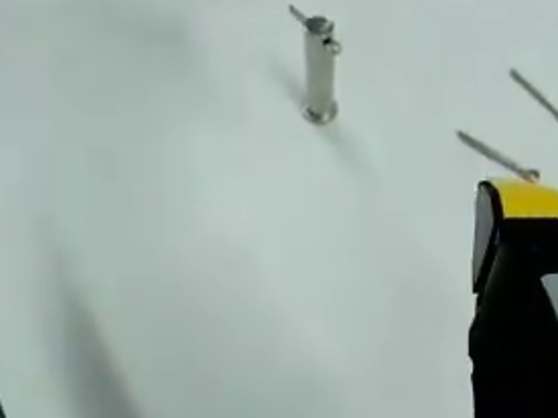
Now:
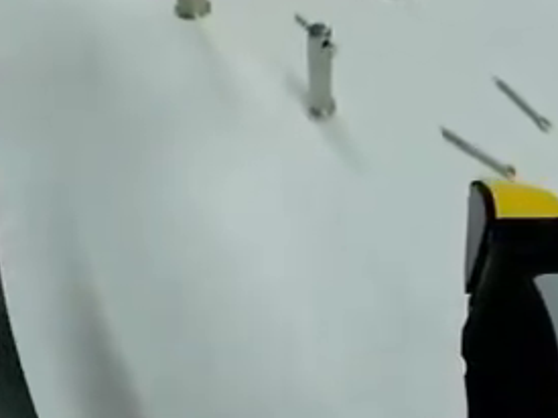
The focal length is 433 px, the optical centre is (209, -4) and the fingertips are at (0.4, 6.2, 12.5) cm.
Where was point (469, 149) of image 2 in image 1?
[488, 152]
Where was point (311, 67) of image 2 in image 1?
[309, 66]
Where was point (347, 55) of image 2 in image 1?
[350, 52]
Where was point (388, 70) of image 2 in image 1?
[392, 63]
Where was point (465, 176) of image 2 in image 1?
[473, 177]
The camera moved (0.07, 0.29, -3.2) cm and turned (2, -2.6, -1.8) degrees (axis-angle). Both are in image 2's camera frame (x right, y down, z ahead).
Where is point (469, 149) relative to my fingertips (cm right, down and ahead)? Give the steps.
Match in image 1: (488, 152)
Lens distortion: too large to triangulate
Depth ≈ 20.1 cm
Right of the camera ≈ 14.6 cm
Down from the camera ≈ 8.6 cm
From the fingertips = (right, down, depth) - fingertips = (14.6, 8.6, 20.1) - (0.4, 6.2, 12.5) = (14.2, 2.4, 7.6) cm
Between the fingers? no
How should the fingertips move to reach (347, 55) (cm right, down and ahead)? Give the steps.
Match in image 1: (350, 52)
Lens distortion: too large to triangulate
Depth ≈ 28.4 cm
Right of the camera ≈ 9.5 cm
Down from the camera ≈ 4.0 cm
From the fingertips = (right, down, depth) - fingertips = (9.5, 4.0, 28.4) - (0.4, 6.2, 12.5) = (9.1, -2.2, 15.9) cm
Between the fingers? no
